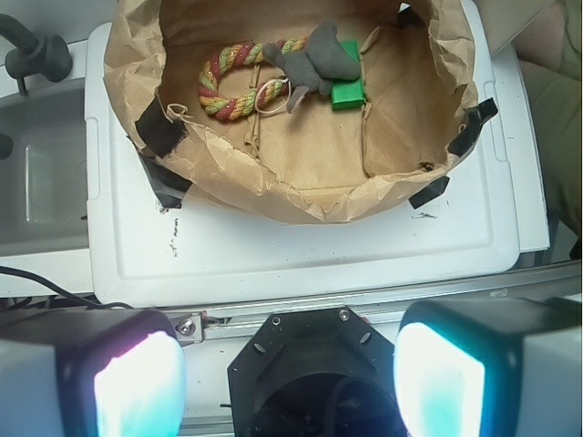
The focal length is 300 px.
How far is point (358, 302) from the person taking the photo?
27.5cm

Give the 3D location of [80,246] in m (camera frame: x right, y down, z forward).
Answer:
(-0.195, 0.023, 0.289)

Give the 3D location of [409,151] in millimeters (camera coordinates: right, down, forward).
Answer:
(126, -68, 282)

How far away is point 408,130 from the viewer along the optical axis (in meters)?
0.28

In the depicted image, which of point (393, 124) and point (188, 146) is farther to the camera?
point (393, 124)

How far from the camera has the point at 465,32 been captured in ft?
0.60

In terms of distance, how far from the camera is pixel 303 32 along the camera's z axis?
0.29m

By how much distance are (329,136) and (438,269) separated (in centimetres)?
16.3

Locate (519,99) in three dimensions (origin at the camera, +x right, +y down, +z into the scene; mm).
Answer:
(248, -126, 284)

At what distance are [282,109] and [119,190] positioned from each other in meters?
0.18

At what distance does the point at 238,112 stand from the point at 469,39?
186mm

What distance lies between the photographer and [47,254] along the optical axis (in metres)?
0.29

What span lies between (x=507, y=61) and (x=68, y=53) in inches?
18.22

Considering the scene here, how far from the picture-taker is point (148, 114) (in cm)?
17.0

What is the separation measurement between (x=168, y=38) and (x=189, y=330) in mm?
279

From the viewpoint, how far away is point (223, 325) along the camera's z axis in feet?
0.91

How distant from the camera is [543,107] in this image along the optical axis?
287 mm

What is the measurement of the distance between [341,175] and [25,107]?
34.3 cm

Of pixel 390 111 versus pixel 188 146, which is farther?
pixel 390 111

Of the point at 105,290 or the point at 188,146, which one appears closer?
the point at 188,146

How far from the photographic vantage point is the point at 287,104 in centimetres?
25.9
